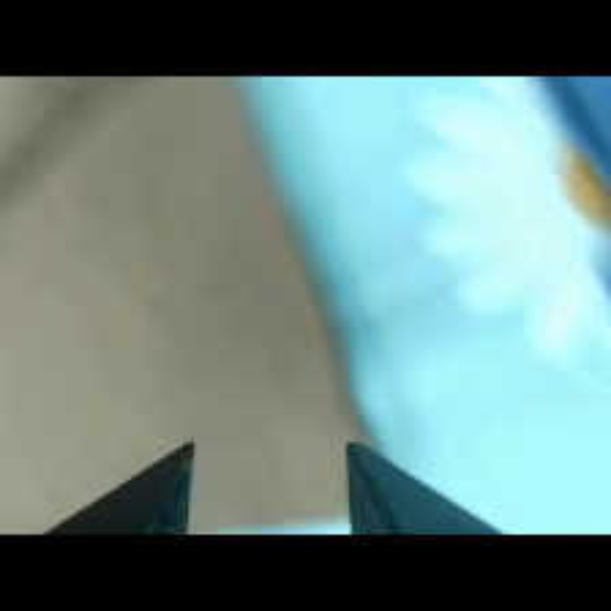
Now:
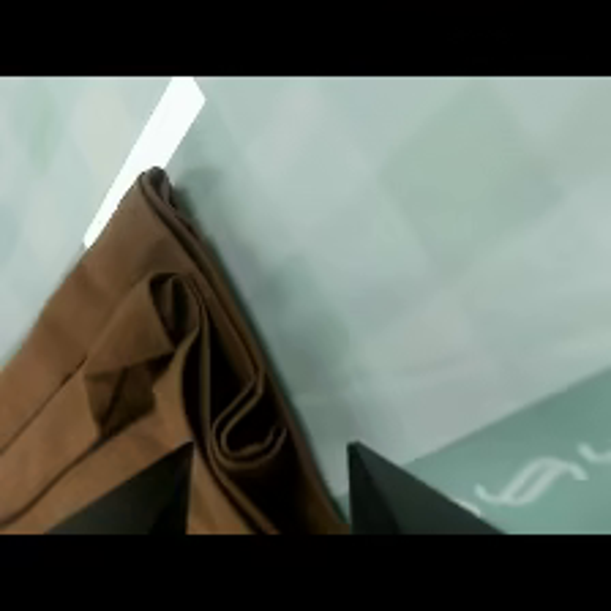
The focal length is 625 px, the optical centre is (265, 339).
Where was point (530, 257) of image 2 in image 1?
out of view
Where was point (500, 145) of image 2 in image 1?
out of view
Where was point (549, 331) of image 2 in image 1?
out of view
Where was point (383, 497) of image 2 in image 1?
on the gripper
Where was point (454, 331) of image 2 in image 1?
out of view
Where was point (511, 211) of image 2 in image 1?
out of view
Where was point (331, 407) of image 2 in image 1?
out of view
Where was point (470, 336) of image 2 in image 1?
out of view
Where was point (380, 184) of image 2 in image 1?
out of view
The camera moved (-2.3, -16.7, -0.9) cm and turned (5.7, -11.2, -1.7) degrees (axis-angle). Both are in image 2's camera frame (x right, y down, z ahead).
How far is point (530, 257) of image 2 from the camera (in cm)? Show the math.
Match in image 1: out of view, so can't triangulate
Depth by eye ~ 17.9 cm
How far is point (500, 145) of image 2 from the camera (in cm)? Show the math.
Match in image 1: out of view, so can't triangulate
Depth by eye ~ 17.8 cm
